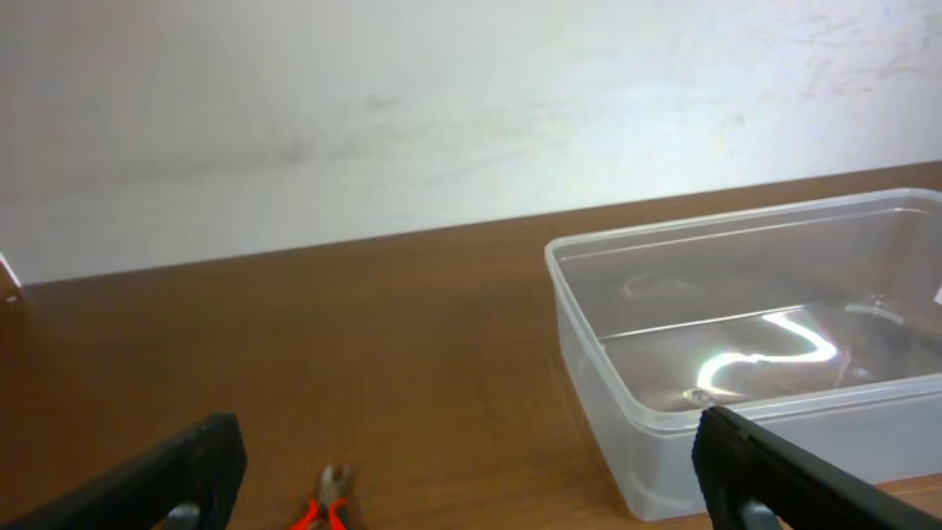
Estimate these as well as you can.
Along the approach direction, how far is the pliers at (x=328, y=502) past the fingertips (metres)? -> About 0.128 m, forward only.
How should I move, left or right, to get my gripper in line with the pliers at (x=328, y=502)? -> Going by the photo, left.
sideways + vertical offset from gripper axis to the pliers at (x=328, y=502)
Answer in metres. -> Move 0.088 m to the left and 0.188 m down.
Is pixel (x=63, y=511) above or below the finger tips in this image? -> In the image, pixel (x=63, y=511) is below the finger tips.
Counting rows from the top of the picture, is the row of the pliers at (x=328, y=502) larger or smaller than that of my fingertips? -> The row number is larger for the pliers at (x=328, y=502).
